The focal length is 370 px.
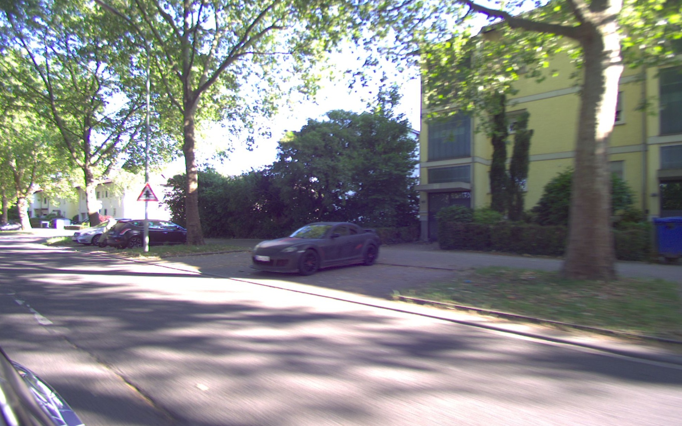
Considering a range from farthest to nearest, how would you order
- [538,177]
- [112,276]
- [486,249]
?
[538,177] > [486,249] > [112,276]

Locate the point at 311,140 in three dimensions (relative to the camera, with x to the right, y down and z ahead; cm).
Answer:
(-146, -352, 1827)

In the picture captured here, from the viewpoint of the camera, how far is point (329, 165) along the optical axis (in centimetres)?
1748

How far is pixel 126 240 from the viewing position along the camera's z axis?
54.2 feet

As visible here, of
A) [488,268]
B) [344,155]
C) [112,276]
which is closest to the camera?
[488,268]

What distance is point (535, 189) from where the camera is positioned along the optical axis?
55.7ft

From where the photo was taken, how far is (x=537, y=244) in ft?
40.5

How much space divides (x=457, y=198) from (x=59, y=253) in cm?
1874

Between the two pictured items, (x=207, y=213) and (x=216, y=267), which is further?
(x=207, y=213)

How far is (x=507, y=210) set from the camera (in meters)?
13.9

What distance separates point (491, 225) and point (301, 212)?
387 inches

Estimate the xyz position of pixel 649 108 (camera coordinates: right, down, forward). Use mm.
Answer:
(7654, -2519, 9151)

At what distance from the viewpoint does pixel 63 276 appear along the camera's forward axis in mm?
9430

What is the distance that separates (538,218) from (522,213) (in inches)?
28.3

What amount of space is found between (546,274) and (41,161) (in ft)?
171

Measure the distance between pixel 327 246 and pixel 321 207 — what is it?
34.8 ft

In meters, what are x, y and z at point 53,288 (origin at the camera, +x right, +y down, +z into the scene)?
(-6.15, 1.57, 7.81)

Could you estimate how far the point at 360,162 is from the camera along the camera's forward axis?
58.3 ft

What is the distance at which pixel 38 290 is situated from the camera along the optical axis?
25.0 ft

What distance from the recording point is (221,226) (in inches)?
1029

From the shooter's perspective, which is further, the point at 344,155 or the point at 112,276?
the point at 344,155

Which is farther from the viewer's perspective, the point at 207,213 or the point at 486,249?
the point at 207,213

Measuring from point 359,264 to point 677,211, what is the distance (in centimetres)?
1148
